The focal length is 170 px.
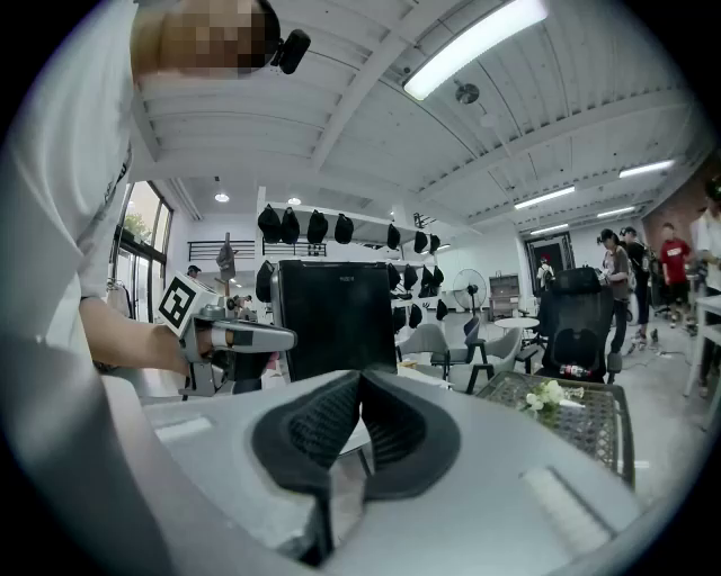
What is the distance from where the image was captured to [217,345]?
0.538 feet

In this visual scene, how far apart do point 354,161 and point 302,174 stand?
2.383ft

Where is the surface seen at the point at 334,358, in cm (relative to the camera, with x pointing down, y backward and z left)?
(23.4, -51.0, 9.9)

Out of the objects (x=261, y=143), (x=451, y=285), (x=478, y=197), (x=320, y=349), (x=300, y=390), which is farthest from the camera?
(x=451, y=285)

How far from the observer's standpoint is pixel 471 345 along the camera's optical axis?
1296 millimetres

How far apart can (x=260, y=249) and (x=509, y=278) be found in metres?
5.765

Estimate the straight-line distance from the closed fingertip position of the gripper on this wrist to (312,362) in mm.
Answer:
435

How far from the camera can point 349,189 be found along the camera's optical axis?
7.551 ft

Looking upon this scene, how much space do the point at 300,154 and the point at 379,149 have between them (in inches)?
39.41

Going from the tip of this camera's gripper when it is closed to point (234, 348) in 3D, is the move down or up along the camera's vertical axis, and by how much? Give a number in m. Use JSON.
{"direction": "down", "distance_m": 0.023}

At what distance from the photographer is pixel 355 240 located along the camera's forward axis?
2.163 m

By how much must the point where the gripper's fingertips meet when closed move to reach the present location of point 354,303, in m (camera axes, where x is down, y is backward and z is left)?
(0.008, -0.466, 0.030)

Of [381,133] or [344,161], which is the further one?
[344,161]

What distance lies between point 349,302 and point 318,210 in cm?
101.4

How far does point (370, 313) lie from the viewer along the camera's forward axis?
23.98 inches

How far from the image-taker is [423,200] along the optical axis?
2.817 meters

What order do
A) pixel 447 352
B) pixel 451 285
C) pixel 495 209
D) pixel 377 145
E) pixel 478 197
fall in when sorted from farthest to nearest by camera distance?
pixel 451 285
pixel 495 209
pixel 478 197
pixel 377 145
pixel 447 352

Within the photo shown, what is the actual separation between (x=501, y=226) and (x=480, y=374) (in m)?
5.154

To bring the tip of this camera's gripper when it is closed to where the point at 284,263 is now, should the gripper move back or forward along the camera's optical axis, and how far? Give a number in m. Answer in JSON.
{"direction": "forward", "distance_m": 0.354}

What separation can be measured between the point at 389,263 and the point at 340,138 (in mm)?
1603

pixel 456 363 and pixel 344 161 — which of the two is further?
pixel 344 161

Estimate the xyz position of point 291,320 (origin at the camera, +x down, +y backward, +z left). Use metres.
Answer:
(0.100, -0.455, 0.211)

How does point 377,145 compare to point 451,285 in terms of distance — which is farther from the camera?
point 451,285

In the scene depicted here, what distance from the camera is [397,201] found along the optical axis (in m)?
2.666

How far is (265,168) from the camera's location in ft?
5.618

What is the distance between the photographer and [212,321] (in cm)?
16.7

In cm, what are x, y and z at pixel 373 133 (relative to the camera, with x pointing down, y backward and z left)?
(-176.9, -157.2, -9.7)
